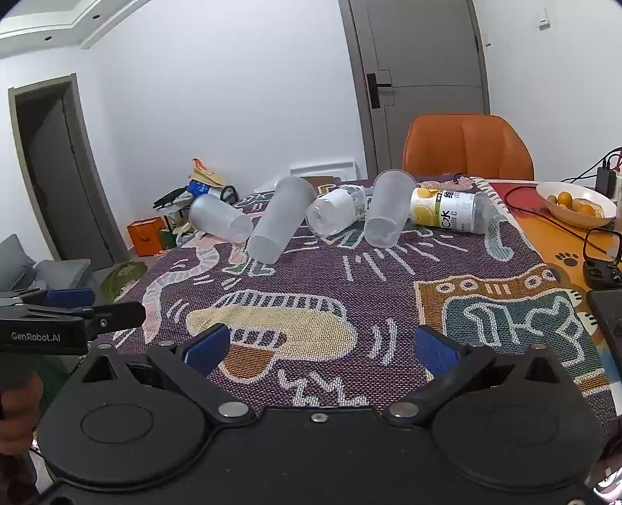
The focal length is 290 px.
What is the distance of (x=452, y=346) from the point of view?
0.093 metres

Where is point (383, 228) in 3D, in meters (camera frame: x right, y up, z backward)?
(0.091, 0.041, -0.399)

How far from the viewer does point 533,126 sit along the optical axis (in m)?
0.973

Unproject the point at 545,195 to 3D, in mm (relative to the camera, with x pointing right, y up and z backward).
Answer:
(467, 128, -452)

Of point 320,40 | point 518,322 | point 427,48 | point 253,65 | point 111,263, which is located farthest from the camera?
point 111,263

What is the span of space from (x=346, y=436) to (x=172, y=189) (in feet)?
8.377

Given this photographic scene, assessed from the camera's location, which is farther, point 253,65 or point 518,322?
point 253,65

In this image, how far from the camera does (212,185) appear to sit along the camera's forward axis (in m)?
1.957

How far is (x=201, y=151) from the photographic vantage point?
1983mm

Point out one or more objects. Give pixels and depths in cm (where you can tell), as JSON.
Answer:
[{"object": "yellow-labelled bottle", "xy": [446, 211], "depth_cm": 40.2}, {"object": "clear bottle", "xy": [336, 211]}]

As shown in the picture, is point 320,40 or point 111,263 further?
point 111,263

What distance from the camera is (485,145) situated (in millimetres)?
816

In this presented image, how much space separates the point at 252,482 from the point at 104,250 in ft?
10.554

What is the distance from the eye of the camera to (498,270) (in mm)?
318

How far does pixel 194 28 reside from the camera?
4.788 feet

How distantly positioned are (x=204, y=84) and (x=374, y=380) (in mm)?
2184

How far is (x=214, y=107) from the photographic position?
1.789 m

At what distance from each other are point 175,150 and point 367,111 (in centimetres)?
149.9
